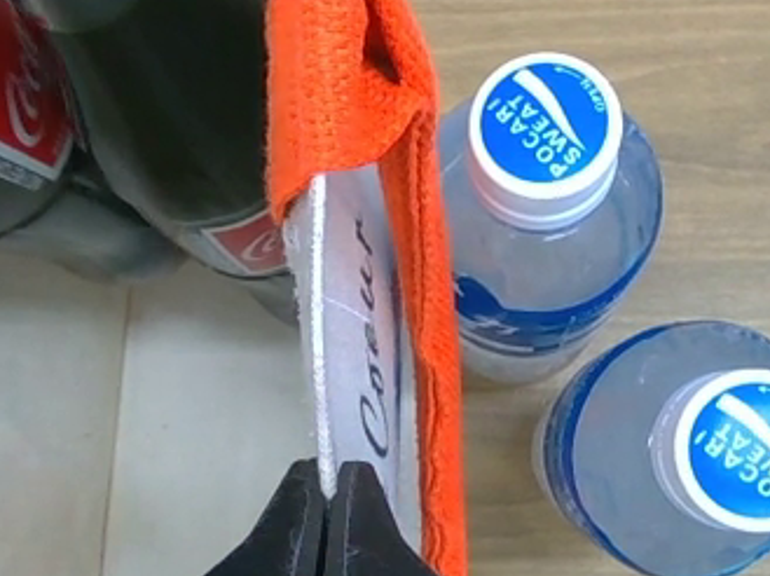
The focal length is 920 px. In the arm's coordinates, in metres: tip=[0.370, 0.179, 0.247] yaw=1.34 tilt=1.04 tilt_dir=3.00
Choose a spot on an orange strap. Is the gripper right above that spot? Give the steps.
Orange strap: at (366, 78)
Spot straight below the gripper: (443, 500)
Gap right in the picture ≈ 0.009 m (measured parallel to the ground, though from here the point appears left of the landing spot)
Gap up in the picture ≈ 0.058 m
Picture right, in the arm's axes = (cos(yaw), sin(yaw)) = (cos(1.34), sin(1.34)) = (0.229, 0.973)
Picture up, in the arm's axes = (-sin(yaw), cos(yaw)) = (-0.973, 0.229)
Move = gap right × picture right + gap up × picture up = 0.009 × (0.229, 0.973) + 0.058 × (-0.973, 0.229) = (-0.054, 0.022) m
Goal = tip + move = (0.370, 0.179) + (-0.054, 0.022) = (0.316, 0.201) m
Length of the move = √((-0.054)² + 0.022²) = 0.058 m
Lined up (within 0.02 m)? 0.058 ≥ 0.02, so no
